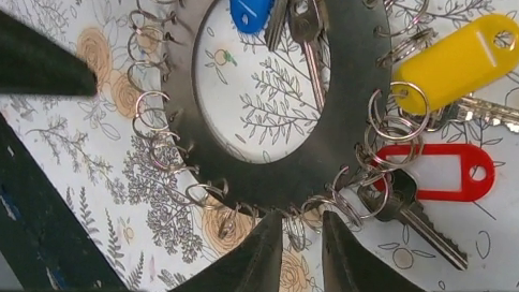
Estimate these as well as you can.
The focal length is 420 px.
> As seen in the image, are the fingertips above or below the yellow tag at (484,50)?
Below
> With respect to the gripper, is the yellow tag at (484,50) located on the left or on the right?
Right
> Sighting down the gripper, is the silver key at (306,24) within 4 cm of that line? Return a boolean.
True
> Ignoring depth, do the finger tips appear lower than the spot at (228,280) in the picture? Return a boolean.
False
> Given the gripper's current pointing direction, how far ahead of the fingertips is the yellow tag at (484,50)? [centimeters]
Approx. 4.2 cm
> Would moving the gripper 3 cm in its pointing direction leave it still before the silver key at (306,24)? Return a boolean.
True
